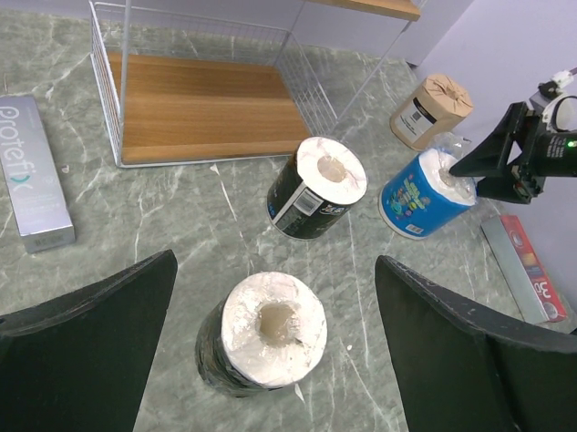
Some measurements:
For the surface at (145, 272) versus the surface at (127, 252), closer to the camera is the surface at (145, 272).
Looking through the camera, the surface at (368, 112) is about seventy-two centimetres away.
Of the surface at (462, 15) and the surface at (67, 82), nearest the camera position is the surface at (67, 82).
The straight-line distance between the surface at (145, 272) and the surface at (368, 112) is sixty-seven centimetres.
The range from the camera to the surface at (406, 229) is fifty-six centimetres.
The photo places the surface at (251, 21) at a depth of sixty-six centimetres.
